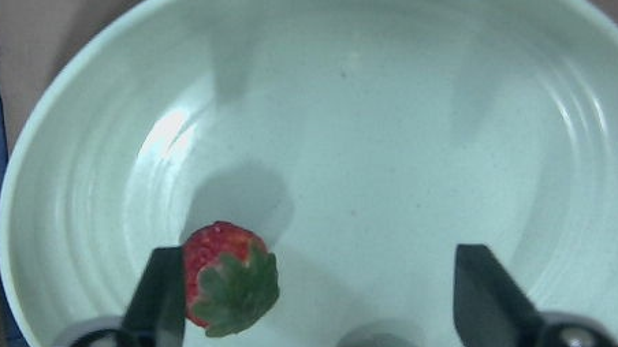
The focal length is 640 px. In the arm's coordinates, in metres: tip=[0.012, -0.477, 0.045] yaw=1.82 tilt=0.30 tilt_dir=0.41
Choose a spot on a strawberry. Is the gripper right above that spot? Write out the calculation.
Strawberry: at (231, 278)
Going straight down, the gripper lands at: (308, 183)
Gap right in the picture ≈ -0.024 m
Gap up in the picture ≈ -0.020 m
Picture right, in the arm's axes = (cos(yaw), sin(yaw)) = (cos(1.82), sin(1.82)) = (-0.247, 0.969)
Picture up, in the arm's axes = (-sin(yaw), cos(yaw)) = (-0.969, -0.247)
Move = gap right × picture right + gap up × picture up = -0.024 × (-0.247, 0.969) + (-0.020) × (-0.969, -0.247) = (0.025, -0.018) m
Target = tip + move = (0.012, -0.477) + (0.025, -0.018) = (0.037, -0.495) m
Distance to move = √(0.025² + (-0.018)²) = 0.031 m
Lined up (within 0.02 m)? 0.031 ≥ 0.02, so no
